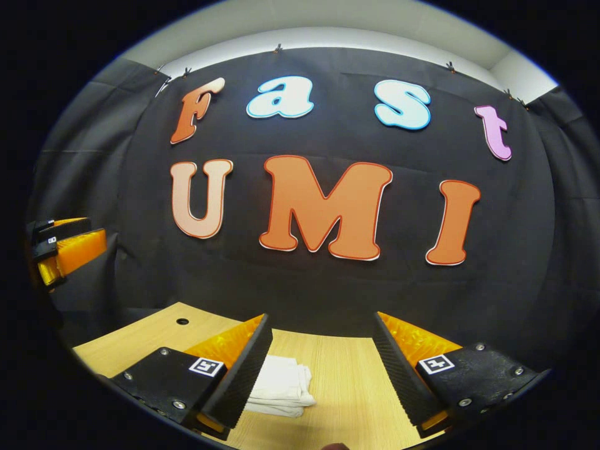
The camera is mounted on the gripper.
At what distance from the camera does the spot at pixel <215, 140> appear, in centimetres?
Approximately 55.9 cm.
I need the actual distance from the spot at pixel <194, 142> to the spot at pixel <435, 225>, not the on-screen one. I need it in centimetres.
It's about 81.8 cm.
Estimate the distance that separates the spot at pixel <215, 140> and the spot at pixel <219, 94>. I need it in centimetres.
The distance is about 23.4 cm.
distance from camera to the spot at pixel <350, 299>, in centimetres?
Around 54.1 cm.
